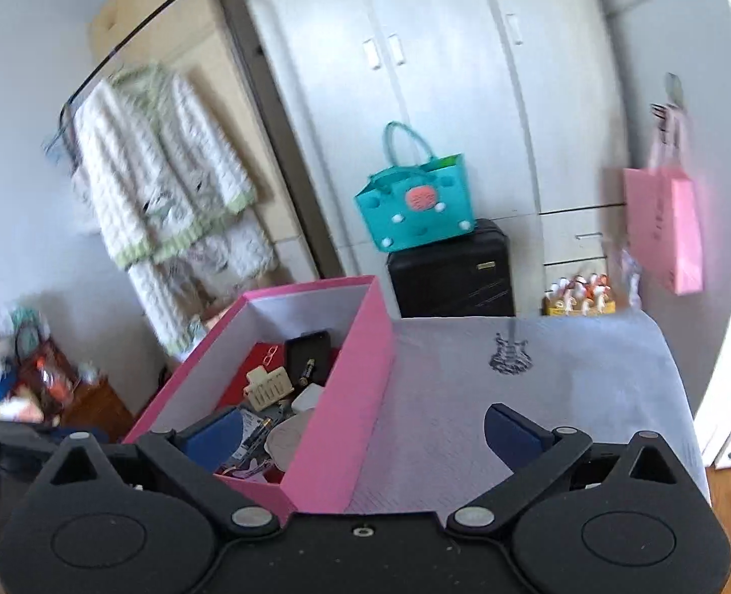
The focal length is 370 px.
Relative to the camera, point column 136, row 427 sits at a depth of 317 mm.
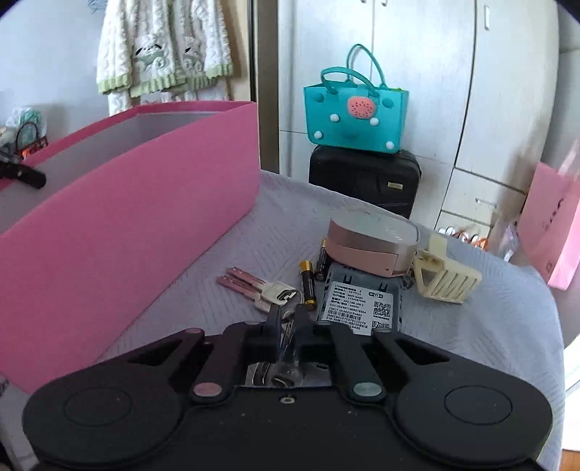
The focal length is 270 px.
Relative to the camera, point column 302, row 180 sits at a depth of 1145 mm.
